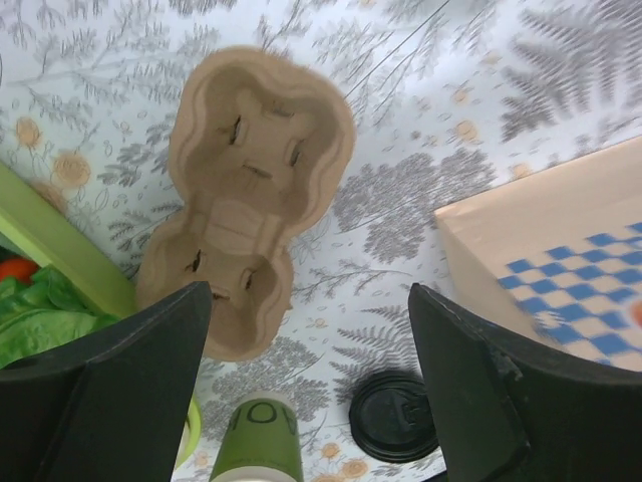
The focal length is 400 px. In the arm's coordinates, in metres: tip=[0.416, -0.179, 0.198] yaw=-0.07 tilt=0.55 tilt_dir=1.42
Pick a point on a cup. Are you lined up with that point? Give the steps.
Cup: pixel (259, 451)
Spot straight below the gripper: (303, 215)
Offset right in the picture: about -0.037 m
Offset up in the picture: about -0.193 m
Picture right, in the arm's axes = (cos(yaw), sin(yaw)) = (cos(-0.07), sin(-0.07)) = (0.998, -0.070)
Picture up, in the arm's axes = (-sin(yaw), cos(yaw)) = (0.070, 0.998)
Move = offset right * picture right + offset up * picture up = -0.037 * (0.998, -0.070) + (-0.193) * (0.070, 0.998) = (-0.050, -0.190) m
New position = tip + move = (0.416, -0.179) + (-0.050, -0.190) = (0.366, -0.369) m
Distance to move = sqrt((-0.050)^2 + (-0.190)^2) = 0.196 m
Lined up (within 0.02 m)? 0.196 >= 0.02, so no
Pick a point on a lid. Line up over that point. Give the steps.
Lid: pixel (391, 416)
Spot straight below the gripper: (303, 215)
Offset right in the picture: about 0.084 m
Offset up in the picture: about -0.214 m
Picture right, in the arm's axes = (cos(yaw), sin(yaw)) = (cos(-0.07), sin(-0.07)) = (0.998, -0.070)
Picture up, in the arm's axes = (-sin(yaw), cos(yaw)) = (0.070, 0.998)
Move = offset right * picture right + offset up * picture up = 0.084 * (0.998, -0.070) + (-0.214) * (0.070, 0.998) = (0.069, -0.219) m
New position = tip + move = (0.416, -0.179) + (0.069, -0.219) = (0.485, -0.398) m
Distance to move = sqrt(0.069^2 + (-0.219)^2) = 0.230 m
Already lined up (within 0.02 m)? 0.230 >= 0.02, so no
